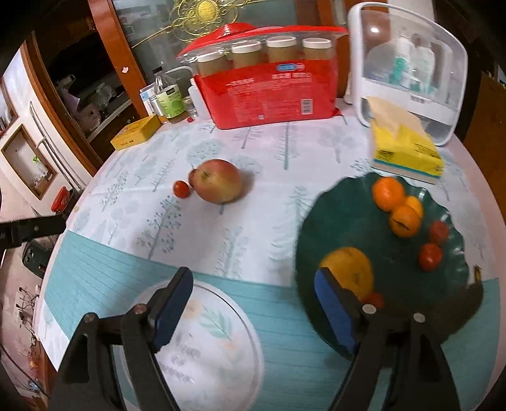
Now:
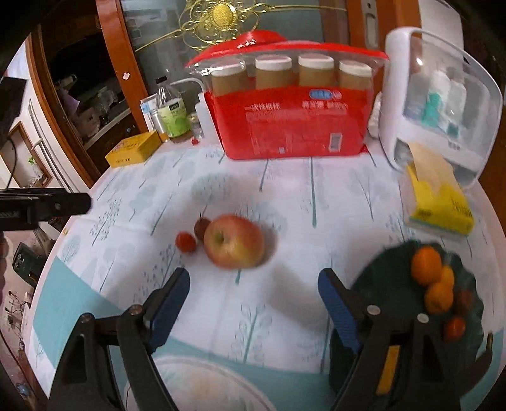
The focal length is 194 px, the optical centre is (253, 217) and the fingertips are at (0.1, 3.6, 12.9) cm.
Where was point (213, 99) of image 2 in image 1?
[200, 80]
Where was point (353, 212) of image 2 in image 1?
[321, 158]
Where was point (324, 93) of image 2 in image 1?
[289, 66]
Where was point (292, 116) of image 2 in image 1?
[265, 87]
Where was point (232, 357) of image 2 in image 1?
[214, 272]
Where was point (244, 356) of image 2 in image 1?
[224, 271]
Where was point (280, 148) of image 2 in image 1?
[259, 115]
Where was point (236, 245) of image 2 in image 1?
[217, 177]
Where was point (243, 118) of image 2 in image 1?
[226, 93]
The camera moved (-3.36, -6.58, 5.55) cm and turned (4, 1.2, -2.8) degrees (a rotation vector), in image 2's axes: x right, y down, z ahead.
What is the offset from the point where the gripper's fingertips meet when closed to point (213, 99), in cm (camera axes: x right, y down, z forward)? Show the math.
Match in image 1: (200, 80)
Lens distortion: too large to triangulate
Depth by eye: about 26.0 cm
Right of the camera: about -6.4 cm
Down from the camera: about -18.7 cm
Offset = (right, down, depth) - fingertips = (-6.4, -18.7, 26.0) - (0.1, 3.6, 12.9) = (-6.5, -22.3, 13.1) cm
Between the fingers? no
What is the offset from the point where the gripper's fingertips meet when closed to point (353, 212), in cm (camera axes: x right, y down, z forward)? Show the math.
Match in image 1: (321, 158)
Lens distortion: too large to triangulate
Depth by eye: about 25.7 cm
Right of the camera: about 14.7 cm
Down from the camera: about -0.8 cm
Offset = (right, down, depth) - fingertips = (14.7, -0.8, 25.7) - (0.1, 3.6, 12.9) = (14.6, -4.4, 12.8) cm
Between the fingers? no
